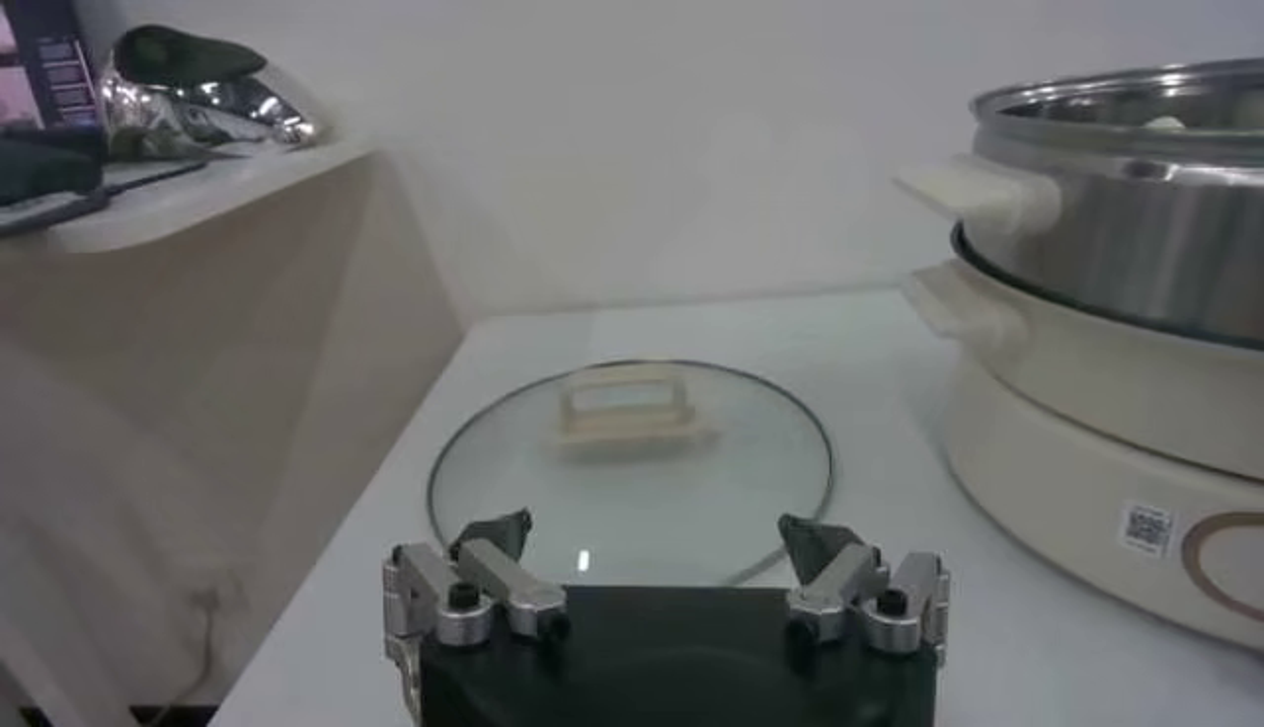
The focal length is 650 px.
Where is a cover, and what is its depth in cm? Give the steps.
Location: (632, 465)
Endpoints: (431, 472), (830, 472)
Span in pixels = 830 − 431 = 399 px
Physical span ≈ 27.9 cm
Distance = focal length × physical span ÷ span in pixels = 650 × 27.9 ÷ 399 = 45.5 cm
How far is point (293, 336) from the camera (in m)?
0.767
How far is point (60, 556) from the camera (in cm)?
96.5
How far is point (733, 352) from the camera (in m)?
0.591
